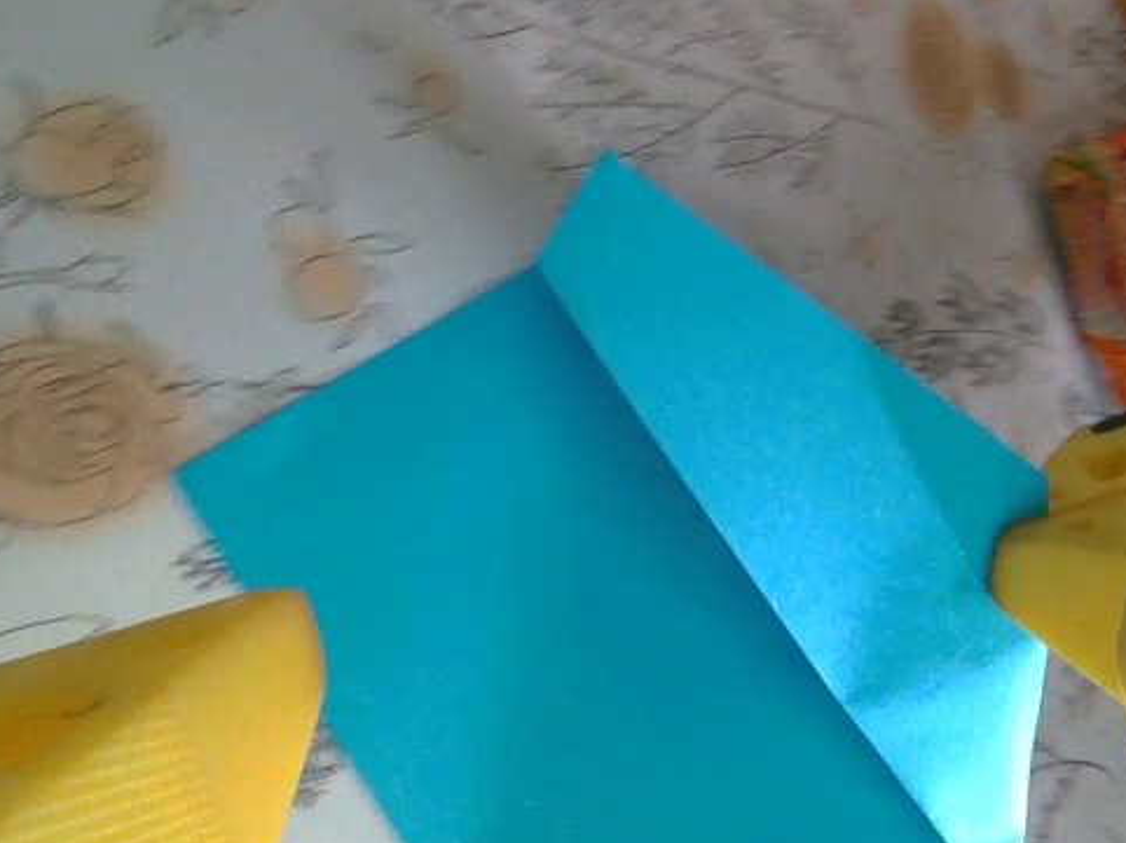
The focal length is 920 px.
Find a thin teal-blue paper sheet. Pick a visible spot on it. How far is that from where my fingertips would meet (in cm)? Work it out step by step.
Where the fingertips would meet: pixel (718, 628), depth ≈ 9.4 cm
Thin teal-blue paper sheet: pixel (633, 539), depth ≈ 18.1 cm
Forward = object depth − fingertip depth = 18.1 − 9.4 = 8.7 cm
Right of the fingertips ≈ -1.5 cm
Down from the fingertips ≈ 1.4 cm
Total distance = √(forward² + right² + down²) = √(8.7² + (-1.5)² + 1.4²) = 8.9 cm
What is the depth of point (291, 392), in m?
0.150
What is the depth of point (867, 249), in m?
0.259
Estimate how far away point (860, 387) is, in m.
0.150
